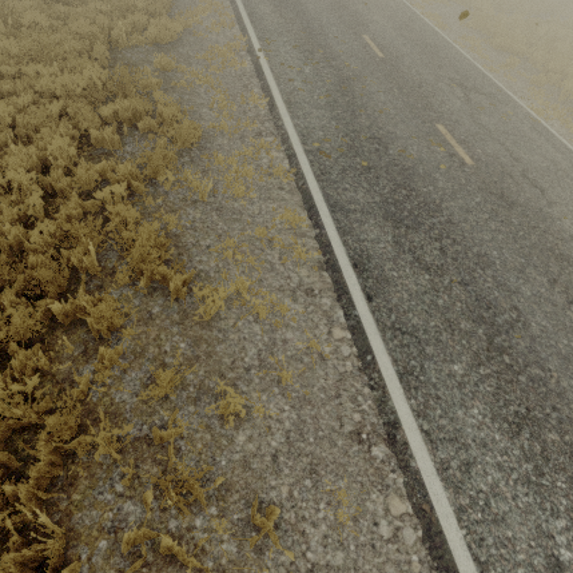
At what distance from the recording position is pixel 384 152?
28.3ft

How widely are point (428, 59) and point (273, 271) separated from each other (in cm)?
1010

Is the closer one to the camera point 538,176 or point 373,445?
point 373,445

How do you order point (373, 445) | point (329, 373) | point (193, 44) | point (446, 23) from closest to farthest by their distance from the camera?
1. point (373, 445)
2. point (329, 373)
3. point (193, 44)
4. point (446, 23)

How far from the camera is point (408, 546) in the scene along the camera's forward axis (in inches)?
179

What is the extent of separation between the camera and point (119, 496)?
4102 mm

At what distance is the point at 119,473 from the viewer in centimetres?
421

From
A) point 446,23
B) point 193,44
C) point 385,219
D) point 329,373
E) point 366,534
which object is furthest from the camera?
point 446,23

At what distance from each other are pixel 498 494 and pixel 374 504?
1304 mm

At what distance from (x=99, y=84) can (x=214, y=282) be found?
4.97 m

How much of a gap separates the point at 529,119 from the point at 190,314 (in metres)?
10.7

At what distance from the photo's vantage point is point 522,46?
1528cm

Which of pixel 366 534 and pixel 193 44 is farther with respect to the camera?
pixel 193 44

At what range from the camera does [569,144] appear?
36.4 feet

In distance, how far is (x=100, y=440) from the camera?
393 cm

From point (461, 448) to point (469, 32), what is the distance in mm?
16629

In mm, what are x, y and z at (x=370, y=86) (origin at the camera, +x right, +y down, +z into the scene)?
(2063, -5023, 10470)

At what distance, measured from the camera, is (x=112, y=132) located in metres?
7.04

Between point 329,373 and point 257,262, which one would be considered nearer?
point 329,373

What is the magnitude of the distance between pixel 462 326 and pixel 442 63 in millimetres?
9916

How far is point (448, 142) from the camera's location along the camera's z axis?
945 cm

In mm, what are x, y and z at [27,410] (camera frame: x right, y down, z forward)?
(-2636, 1248, 4218)

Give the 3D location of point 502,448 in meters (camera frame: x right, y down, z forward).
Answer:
(2.35, 1.75, 5.27)
